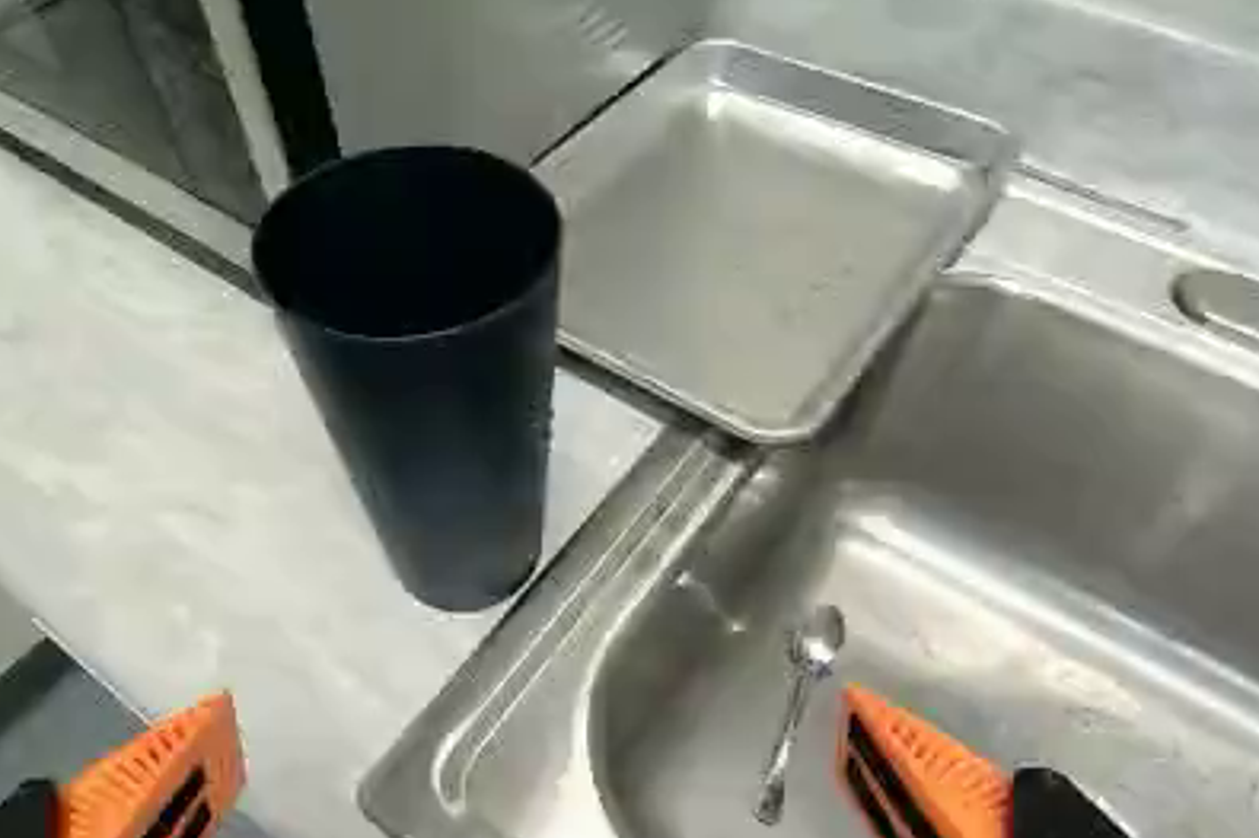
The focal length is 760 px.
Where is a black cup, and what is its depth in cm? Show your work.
Location: (409, 262)
Endpoints: (369, 154), (537, 546)
Span in pixels = √((537 − 369)² + (546 − 154)²) = 426 px
Real span ≈ 15.4 cm
Distance = focal length × real span / span in pixels = 760 × 15.4 / 426 = 27.5 cm
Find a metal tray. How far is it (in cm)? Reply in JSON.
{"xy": [763, 202], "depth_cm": 49.3}
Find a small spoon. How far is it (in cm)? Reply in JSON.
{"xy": [817, 638], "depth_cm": 53.9}
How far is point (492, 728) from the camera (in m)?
0.31
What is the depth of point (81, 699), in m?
1.20
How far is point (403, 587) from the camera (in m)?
0.34
